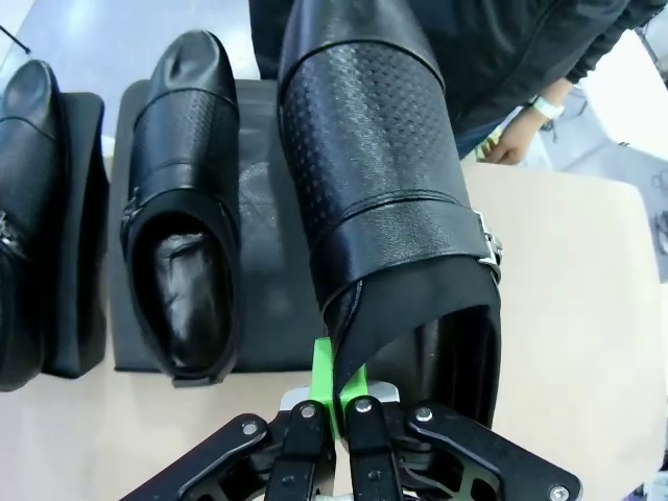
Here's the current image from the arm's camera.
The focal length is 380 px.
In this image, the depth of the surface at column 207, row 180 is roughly 0.212 meters.
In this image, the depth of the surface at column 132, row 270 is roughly 0.207 meters.
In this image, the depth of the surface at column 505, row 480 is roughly 0.073 meters.
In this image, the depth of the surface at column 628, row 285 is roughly 0.528 meters.
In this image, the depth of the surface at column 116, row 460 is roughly 0.306 meters.
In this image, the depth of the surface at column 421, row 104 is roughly 0.136 meters.
